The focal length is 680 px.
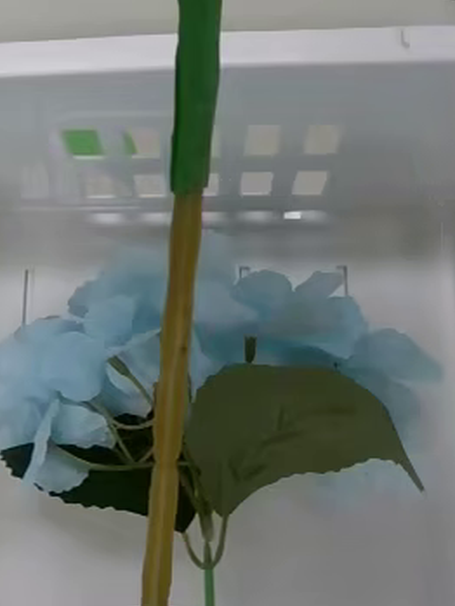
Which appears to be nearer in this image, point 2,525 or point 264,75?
point 264,75

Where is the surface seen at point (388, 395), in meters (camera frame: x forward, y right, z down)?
(0.273, 0.062, 0.036)

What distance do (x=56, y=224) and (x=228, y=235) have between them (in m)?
0.09

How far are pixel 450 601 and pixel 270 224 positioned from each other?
0.620ft

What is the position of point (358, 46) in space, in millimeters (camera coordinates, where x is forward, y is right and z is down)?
(242, 45, -90)

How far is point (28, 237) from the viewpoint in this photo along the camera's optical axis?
34.0 centimetres

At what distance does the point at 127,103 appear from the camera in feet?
0.84

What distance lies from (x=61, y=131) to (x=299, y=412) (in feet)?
0.48

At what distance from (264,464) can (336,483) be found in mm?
83

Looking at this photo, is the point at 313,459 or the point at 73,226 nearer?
the point at 313,459

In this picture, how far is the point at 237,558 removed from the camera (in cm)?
31.0

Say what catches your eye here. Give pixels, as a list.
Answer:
- green stem [184,169]

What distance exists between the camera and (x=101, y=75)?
0.24 m

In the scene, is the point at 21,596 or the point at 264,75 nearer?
the point at 264,75

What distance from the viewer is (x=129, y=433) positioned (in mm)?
273

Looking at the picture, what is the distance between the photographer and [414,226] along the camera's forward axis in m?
0.34

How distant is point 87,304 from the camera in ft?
0.81

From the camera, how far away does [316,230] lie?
34.3cm
